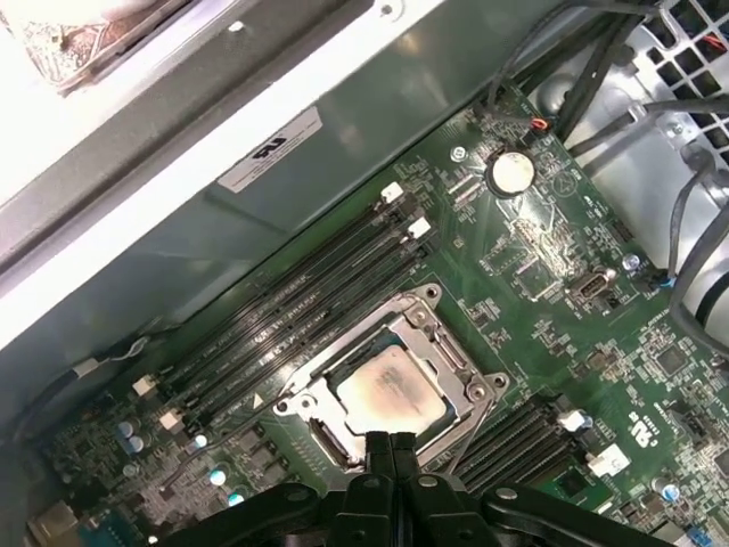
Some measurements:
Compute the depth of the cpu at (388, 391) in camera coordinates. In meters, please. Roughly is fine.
The distance from the camera to the cpu at (388, 391) is 0.22 m.
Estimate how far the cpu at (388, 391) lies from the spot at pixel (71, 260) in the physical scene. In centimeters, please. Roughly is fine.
The vector from the spot at pixel (71, 260) to the cpu at (388, 391) has a length of 16 cm.
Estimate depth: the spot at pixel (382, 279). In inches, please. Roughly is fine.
Seen from the camera, the spot at pixel (382, 279) lies at a depth of 9 in.
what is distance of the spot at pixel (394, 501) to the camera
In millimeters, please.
The spot at pixel (394, 501) lies at roughly 104 mm from the camera.
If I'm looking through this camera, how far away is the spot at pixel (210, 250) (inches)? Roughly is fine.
From where the picture was taken, the spot at pixel (210, 250) is about 6 in away.
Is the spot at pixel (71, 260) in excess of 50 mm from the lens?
Yep.
